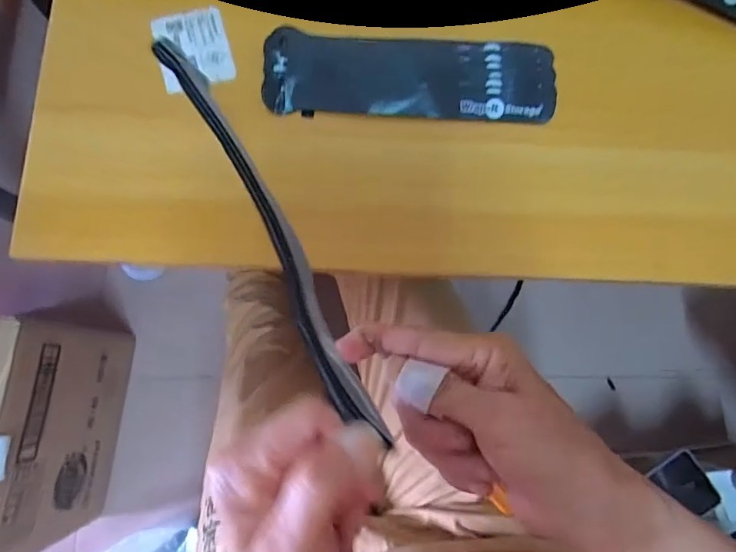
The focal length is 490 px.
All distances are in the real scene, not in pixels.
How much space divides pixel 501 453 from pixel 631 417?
0.722 metres

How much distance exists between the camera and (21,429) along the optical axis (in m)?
0.535

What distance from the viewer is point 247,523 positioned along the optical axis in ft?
0.555

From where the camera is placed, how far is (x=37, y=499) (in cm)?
57.9

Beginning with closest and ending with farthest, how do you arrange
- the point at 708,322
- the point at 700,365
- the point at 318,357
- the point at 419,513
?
the point at 318,357 < the point at 419,513 < the point at 700,365 < the point at 708,322

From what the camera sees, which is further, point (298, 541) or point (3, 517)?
point (3, 517)

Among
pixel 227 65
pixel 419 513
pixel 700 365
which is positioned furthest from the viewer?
pixel 700 365

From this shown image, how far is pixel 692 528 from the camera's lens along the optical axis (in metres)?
0.208

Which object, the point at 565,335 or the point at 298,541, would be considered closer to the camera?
the point at 298,541

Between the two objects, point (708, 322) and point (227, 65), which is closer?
point (227, 65)

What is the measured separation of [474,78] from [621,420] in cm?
68.0

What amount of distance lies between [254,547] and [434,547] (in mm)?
222

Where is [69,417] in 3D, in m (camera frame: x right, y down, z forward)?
(-0.381, 0.181, 0.627)

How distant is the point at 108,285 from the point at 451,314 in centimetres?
62.3

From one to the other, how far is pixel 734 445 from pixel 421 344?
817 mm

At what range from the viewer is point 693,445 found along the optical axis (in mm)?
787

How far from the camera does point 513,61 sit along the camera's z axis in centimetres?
34.7

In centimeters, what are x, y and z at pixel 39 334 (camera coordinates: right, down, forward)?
(-36.9, 6.5, 55.1)

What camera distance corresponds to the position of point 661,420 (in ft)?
2.592

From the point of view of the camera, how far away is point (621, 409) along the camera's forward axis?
79.9 cm

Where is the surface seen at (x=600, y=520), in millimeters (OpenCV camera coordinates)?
(95, 100, 201)

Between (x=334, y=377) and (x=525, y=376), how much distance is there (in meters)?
0.089

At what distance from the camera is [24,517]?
56.1 cm
